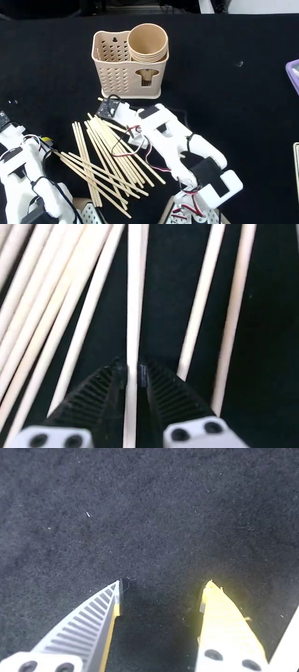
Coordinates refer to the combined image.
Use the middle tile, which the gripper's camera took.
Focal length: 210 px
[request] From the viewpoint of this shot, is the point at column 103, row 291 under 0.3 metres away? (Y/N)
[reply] Y
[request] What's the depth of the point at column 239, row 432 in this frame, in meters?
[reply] 0.150
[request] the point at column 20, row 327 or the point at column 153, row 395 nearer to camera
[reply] point at column 153, row 395
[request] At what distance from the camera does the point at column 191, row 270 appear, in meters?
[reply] 0.116
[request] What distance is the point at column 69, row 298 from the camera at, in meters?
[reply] 0.117
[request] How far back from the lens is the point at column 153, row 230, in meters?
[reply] 0.109
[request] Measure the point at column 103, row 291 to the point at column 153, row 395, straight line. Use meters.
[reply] 0.064
